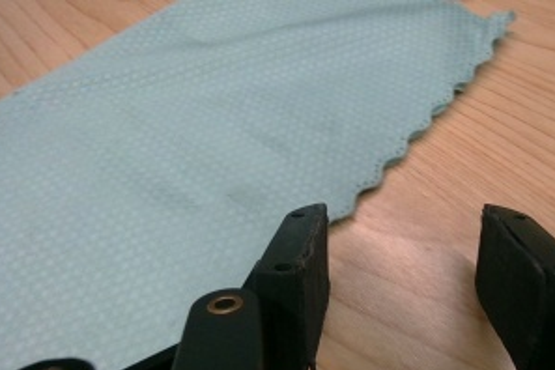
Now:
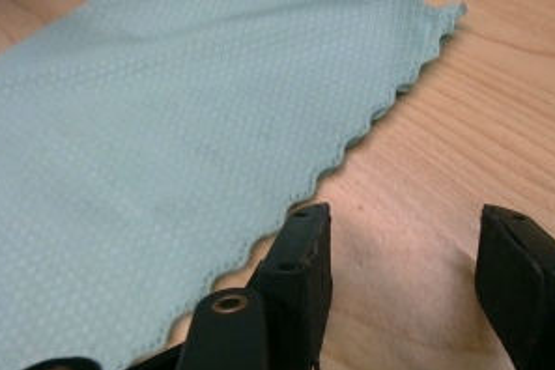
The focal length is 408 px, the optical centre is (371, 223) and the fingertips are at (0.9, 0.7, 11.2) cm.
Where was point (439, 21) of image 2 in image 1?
[489, 27]
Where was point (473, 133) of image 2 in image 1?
[528, 129]
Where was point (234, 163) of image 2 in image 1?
[300, 154]
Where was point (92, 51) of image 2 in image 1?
[161, 55]
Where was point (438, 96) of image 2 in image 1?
[491, 95]
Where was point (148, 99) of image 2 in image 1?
[215, 98]
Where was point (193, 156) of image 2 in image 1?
[260, 147]
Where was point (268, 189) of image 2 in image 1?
[335, 178]
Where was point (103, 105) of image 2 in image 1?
[173, 102]
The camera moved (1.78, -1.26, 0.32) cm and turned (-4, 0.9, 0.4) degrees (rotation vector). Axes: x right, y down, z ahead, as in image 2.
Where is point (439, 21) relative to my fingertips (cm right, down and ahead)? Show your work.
Match in image 1: (489, 27)
Lens distortion: small
Without the rotation = (489, 27) rotated by (4, -0.9, -0.4) degrees = (485, -9)
Parallax in x = 485 - 439 = 46 px
Pixels from centre = 485 - 371 = 114 px
Depth = (focal length * move right - pixels from centre * move ahead) / parallax = (408 * 1.78 - 114 * 0.32) / 46 = (726.24 - 36.48) / 46 = 689.76 / 46 = 15.0 cm
Right of the camera = (x - centre x) * depth / focal length = (439 - 371) * 15.0 / 408 = 2.5 cm
Down from the camera = (y - centre y) * depth / focal length = (21 - 223) * 15.0 / 408 = -7.4 cm
From the fingertips = (right, down, depth) - fingertips = (2.5, -7.4, 15.0) - (0.9, 0.7, 11.2) = (1.6, -8.1, 3.8) cm
Is that point where the fingertips would close? no
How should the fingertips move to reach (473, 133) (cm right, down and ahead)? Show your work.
Match in image 1: (528, 129)
Lens distortion: small
Without the rotation = (528, 129) rotated by (4, -0.9, -0.4) degrees = (523, 98)
Parallax in x = 523 - 473 = 50 px
Pixels from centre = 523 - 371 = 152 px
Depth = (focal length * move right - pixels from centre * move ahead) / parallax = (408 * 1.78 - 152 * 0.32) / 50 = (726.24 - 48.64) / 50 = 677.6 / 50 = 13.6 cm
Right of the camera = (x - centre x) * depth / focal length = (473 - 371) * 13.6 / 408 = 3.4 cm
Down from the camera = (y - centre y) * depth / focal length = (133 - 223) * 13.6 / 408 = -3.0 cm
From the fingertips = (right, down, depth) - fingertips = (3.4, -3.0, 13.6) - (0.9, 0.7, 11.2) = (2.5, -3.7, 2.4) cm
Is that point where the fingertips would close? no
